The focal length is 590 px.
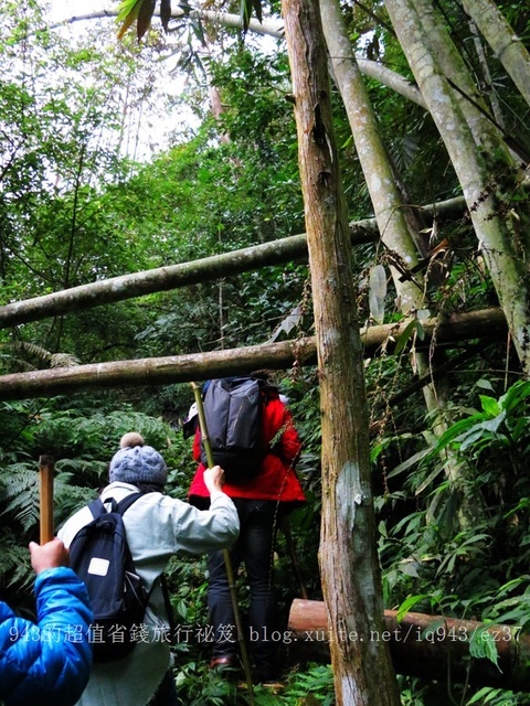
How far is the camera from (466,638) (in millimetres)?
2168

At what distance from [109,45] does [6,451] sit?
11.5 m

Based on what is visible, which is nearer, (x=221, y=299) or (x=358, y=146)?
(x=358, y=146)

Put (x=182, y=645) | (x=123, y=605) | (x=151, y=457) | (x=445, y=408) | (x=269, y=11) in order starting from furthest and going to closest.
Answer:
(x=269, y=11)
(x=182, y=645)
(x=445, y=408)
(x=151, y=457)
(x=123, y=605)

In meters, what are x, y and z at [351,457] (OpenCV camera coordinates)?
(0.29, 0.34, 1.94)

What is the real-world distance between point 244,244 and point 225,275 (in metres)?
4.80

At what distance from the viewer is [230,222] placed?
9430 millimetres

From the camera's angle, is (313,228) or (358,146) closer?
(313,228)

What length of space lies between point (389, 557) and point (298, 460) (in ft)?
4.32

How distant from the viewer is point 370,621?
1.81 meters

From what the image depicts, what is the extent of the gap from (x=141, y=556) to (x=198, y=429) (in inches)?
67.0

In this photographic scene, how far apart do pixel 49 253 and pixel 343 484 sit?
697 cm

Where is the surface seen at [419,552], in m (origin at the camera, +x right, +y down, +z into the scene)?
(0.78, 1.01, 2.97)

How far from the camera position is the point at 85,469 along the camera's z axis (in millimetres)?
5668

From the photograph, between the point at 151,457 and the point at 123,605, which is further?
the point at 151,457

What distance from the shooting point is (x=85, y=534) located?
2.34 m

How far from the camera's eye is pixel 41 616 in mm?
1615

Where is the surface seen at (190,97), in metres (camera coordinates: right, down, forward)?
(-2.04, -7.01, 16.08)

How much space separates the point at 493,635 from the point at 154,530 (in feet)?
4.42

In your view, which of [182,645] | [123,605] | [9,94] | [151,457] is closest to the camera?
[123,605]

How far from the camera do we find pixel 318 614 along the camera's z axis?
2.40m

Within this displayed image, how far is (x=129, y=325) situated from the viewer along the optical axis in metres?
9.07

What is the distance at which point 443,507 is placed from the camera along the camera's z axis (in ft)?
9.45
